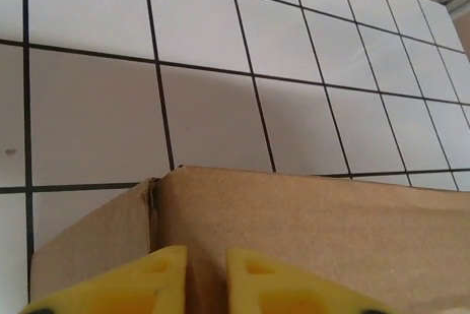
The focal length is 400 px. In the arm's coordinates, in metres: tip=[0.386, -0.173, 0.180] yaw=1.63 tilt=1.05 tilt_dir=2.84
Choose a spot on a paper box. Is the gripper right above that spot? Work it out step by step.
Paper box: pixel (334, 241)
Where the gripper would land: (206, 267)
Error right in the picture ≈ 0.047 m
Error up in the picture ≈ 0.011 m
Picture right, in the arm's axes = (cos(yaw), sin(yaw)) = (cos(1.63), sin(1.63)) = (-0.059, 0.998)
Picture up, in the arm's axes = (-sin(yaw), cos(yaw)) = (-0.998, -0.059)
Move = error right × picture right + error up × picture up = 0.047 × (-0.059, 0.998) + 0.011 × (-0.998, -0.059) = (-0.014, 0.046) m
Goal = tip + move = (0.386, -0.173) + (-0.014, 0.046) = (0.372, -0.127) m
Distance to move = √((-0.014)² + 0.046²) = 0.048 m
Lined up (within 0.02 m)? 0.048 ≥ 0.02, so no
